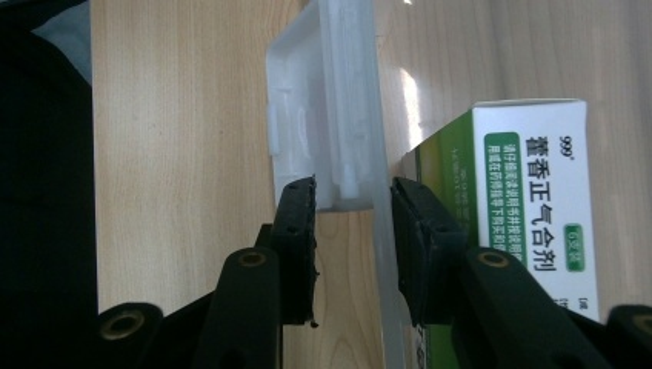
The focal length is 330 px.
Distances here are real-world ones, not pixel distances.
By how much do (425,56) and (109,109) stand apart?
0.589 ft

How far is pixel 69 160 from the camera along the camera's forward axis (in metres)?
0.241

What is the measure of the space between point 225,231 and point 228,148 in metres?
0.046

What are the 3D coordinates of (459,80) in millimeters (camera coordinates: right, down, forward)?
(72, -56, 178)

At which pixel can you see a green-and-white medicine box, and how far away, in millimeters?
(529,208), 79 millimeters

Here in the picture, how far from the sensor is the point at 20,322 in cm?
22.0

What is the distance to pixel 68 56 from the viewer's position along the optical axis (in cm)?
29.7

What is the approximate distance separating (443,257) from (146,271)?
17.0 centimetres

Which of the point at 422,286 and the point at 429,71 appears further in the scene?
the point at 429,71

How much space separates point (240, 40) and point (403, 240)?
6.13 inches

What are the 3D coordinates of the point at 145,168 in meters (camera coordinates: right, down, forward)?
(-0.100, -0.010, 0.186)

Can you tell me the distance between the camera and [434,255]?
0.070m

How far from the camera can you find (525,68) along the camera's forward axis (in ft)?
0.580

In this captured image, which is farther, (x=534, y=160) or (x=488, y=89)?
(x=488, y=89)

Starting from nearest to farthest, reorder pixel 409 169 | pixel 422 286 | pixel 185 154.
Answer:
1. pixel 422 286
2. pixel 409 169
3. pixel 185 154

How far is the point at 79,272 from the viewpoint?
230mm

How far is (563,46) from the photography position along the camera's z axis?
0.176 metres

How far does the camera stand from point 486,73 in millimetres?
178
